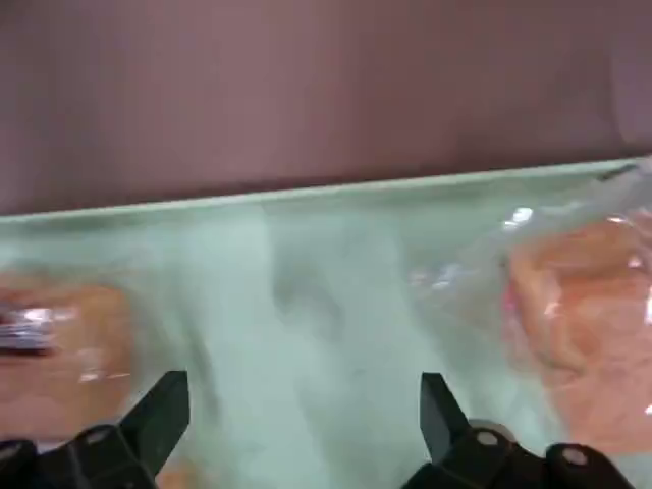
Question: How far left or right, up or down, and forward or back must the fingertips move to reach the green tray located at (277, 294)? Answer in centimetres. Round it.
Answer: left 2 centimeters, then up 2 centimeters, then forward 4 centimeters

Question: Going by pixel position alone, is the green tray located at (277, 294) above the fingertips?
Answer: yes

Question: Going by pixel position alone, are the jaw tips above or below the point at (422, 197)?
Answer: below

